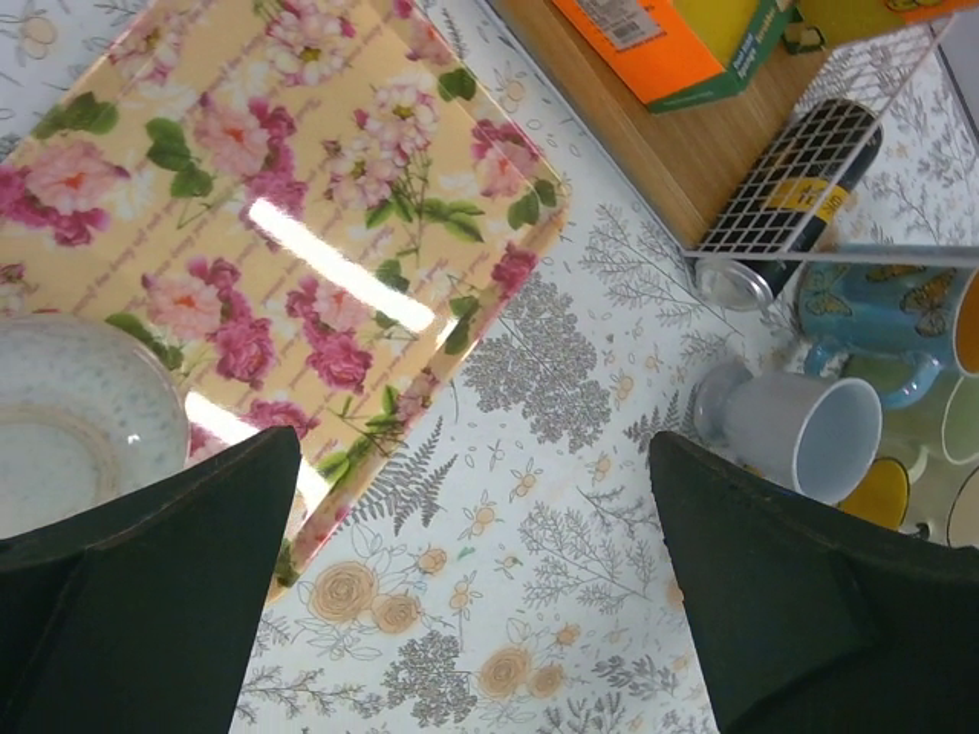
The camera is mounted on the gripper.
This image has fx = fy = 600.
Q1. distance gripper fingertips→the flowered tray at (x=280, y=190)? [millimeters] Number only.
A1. 199

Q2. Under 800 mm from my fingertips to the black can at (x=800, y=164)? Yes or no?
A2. Yes

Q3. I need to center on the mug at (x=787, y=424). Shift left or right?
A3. right

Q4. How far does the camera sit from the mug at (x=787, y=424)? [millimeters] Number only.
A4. 370

